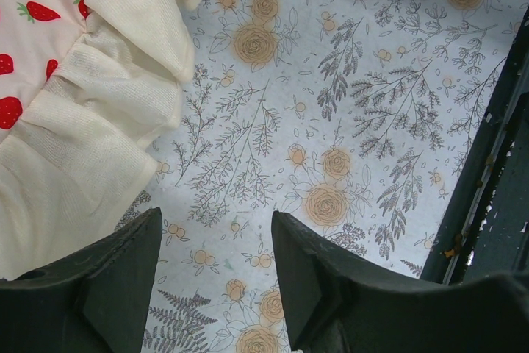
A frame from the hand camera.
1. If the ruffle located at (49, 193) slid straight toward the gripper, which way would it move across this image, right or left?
right
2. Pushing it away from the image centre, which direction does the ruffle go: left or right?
left
